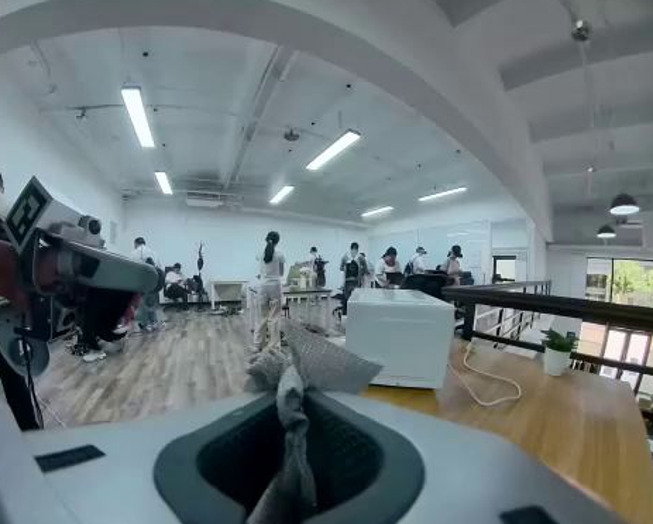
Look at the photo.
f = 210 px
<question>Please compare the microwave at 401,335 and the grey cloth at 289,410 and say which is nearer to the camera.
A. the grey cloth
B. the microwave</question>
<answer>A</answer>
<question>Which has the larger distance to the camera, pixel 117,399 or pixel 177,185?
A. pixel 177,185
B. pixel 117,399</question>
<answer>A</answer>
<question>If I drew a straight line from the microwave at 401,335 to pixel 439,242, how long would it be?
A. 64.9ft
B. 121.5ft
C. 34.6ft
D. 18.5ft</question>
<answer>D</answer>
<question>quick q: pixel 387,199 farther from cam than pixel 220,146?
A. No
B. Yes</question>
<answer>B</answer>
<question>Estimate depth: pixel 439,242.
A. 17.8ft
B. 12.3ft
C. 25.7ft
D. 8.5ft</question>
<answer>A</answer>
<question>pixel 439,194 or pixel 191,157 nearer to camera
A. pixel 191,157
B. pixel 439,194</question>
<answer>A</answer>
